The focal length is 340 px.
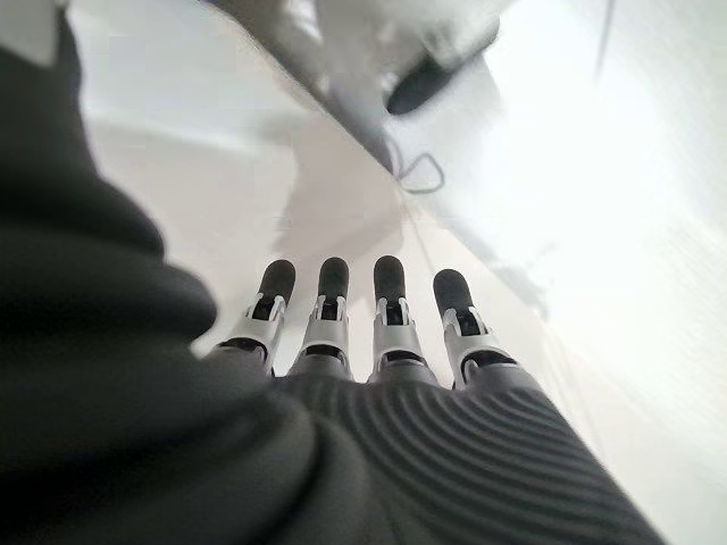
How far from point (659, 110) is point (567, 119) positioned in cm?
10.7

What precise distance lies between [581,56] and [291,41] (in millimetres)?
414

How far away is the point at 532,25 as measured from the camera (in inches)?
18.14

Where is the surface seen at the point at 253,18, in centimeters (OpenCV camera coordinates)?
(-12.6, -39.8, 52.6)

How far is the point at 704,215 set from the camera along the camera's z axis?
449 millimetres

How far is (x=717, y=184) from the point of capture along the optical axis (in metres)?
0.435

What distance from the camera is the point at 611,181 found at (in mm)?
480

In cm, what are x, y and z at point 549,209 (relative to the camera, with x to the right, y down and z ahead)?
(32.5, -9.9, 51.5)

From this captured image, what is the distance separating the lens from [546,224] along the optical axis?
0.519 meters

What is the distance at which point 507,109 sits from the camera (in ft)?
1.640

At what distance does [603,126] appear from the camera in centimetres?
46.5

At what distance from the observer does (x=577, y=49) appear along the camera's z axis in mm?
450

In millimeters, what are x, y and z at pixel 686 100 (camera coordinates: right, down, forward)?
(454, -225, 424)

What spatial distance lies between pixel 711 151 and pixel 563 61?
224mm

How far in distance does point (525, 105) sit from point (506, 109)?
2.5 centimetres

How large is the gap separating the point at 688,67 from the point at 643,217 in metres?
0.193

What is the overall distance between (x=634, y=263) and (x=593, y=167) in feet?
0.501

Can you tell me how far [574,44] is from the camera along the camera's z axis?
45.0 centimetres
